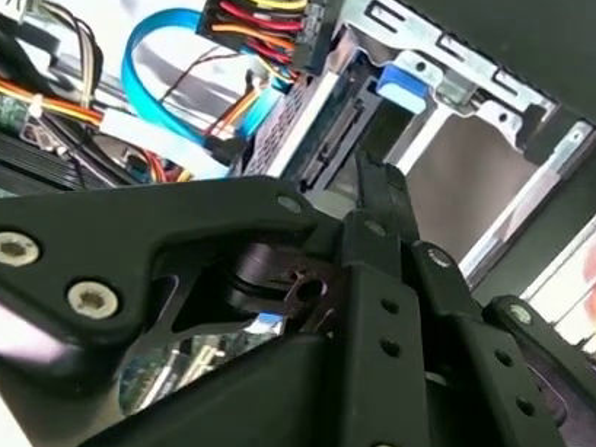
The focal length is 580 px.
lens-to-point (295, 101) distance	233 millimetres
point (198, 430) distance from lens	67 millimetres
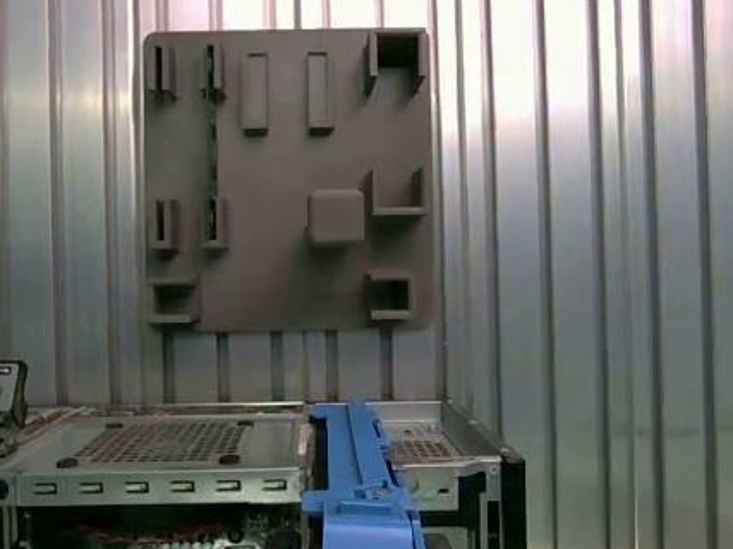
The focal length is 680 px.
lens-to-point (35, 167) distance	479 millimetres
point (74, 506) distance from lens	325 millimetres
